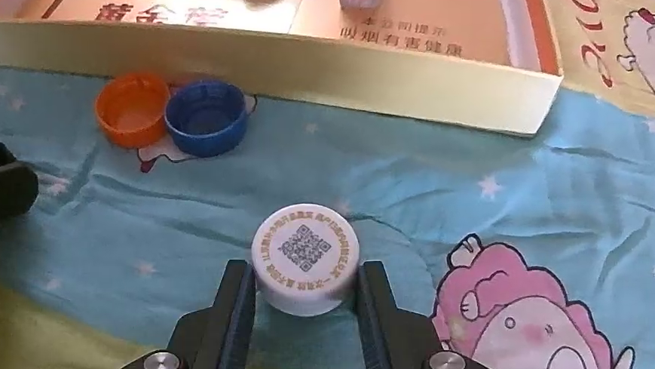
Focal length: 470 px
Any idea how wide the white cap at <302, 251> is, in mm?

About 28mm.

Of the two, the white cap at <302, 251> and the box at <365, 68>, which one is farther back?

The box.

